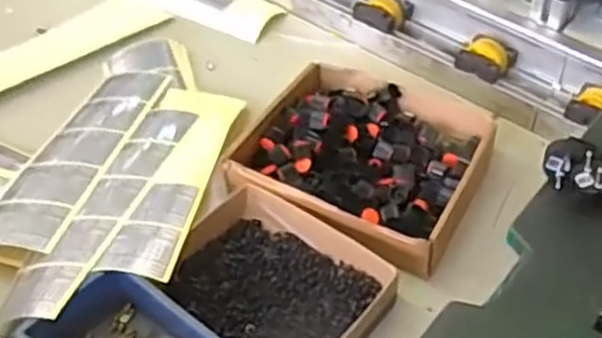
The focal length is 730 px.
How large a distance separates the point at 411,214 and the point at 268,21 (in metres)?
0.391

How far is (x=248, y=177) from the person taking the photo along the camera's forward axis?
69.0 centimetres

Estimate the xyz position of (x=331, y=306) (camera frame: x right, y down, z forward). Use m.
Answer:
(0.026, 0.114, 0.605)

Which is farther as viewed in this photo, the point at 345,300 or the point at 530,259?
the point at 345,300

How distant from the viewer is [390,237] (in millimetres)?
623

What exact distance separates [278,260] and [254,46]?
34.4 centimetres

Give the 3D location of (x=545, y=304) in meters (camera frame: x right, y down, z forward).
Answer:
(0.182, 0.102, 0.522)

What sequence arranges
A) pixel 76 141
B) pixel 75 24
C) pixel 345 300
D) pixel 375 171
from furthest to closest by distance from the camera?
pixel 75 24, pixel 76 141, pixel 375 171, pixel 345 300

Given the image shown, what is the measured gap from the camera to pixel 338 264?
2.114 feet

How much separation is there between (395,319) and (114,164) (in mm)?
313

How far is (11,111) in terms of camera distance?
0.847 metres

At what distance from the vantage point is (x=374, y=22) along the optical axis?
869 millimetres

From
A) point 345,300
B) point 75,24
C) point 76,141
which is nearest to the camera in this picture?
point 345,300

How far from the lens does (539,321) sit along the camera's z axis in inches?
20.24

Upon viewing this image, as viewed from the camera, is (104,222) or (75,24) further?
(75,24)

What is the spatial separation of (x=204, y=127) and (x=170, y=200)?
10.2cm

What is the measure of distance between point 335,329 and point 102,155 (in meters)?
0.314

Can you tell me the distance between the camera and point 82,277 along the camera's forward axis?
60.5 centimetres

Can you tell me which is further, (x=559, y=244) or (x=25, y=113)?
(x=25, y=113)

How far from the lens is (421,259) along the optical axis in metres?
0.618

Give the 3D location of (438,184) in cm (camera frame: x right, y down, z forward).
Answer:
(13.0, 1.5, 67.8)

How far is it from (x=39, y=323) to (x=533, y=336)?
36.6 cm

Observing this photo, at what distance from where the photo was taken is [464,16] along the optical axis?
0.870 metres
